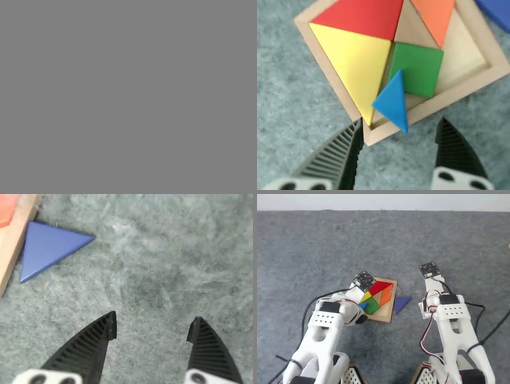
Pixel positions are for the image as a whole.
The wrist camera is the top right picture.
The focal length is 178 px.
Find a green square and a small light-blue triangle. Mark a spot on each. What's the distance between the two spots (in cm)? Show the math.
Green square: at (421, 69), depth ≈ 12.8 cm
Small light-blue triangle: at (393, 103), depth ≈ 12.8 cm
Gap in the image plane ≈ 3.1 cm
Depth gap = 12.8 − 12.8 = 0.0 cm
Straight-line distance = √(gap in the image plane² + depth gap²) = √(3.1² + 0.0²) = 3.1 cm
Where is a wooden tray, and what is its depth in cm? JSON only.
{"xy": [454, 88], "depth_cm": 13.0}
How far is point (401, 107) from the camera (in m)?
0.127
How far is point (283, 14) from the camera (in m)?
0.145
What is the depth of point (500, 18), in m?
0.117
